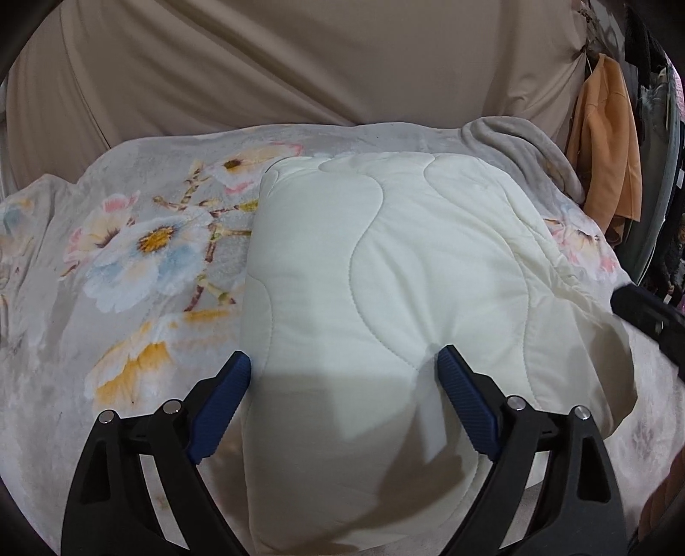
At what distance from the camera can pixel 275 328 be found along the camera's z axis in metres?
0.117

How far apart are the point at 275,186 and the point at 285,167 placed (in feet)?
0.118

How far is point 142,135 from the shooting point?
429 mm

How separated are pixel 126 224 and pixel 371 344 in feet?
1.499

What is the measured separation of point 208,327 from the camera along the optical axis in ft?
0.727

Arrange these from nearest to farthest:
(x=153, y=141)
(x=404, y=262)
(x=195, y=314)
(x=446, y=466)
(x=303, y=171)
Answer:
1. (x=446, y=466)
2. (x=404, y=262)
3. (x=303, y=171)
4. (x=195, y=314)
5. (x=153, y=141)

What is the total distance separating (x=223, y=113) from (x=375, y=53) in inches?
13.75

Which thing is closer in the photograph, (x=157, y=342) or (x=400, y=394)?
(x=400, y=394)

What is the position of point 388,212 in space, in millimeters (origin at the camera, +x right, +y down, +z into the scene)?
(26, -38, 148)

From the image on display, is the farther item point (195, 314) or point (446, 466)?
point (195, 314)

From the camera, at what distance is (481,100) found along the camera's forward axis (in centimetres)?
48.9

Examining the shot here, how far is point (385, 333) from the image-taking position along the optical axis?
0.112 m

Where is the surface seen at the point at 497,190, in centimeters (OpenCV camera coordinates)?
(12.1, -6.8, 17.2)

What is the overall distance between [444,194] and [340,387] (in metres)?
0.136

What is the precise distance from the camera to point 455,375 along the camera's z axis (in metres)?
0.089

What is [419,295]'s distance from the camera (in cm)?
12.1

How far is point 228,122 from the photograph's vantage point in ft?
1.561

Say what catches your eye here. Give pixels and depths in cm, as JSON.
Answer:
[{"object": "grey floral blanket", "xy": [141, 240], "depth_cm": 30.9}, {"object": "cream quilted garment", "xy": [385, 273], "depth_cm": 12.6}, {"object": "beige curtain", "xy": [299, 63], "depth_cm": 39.0}]
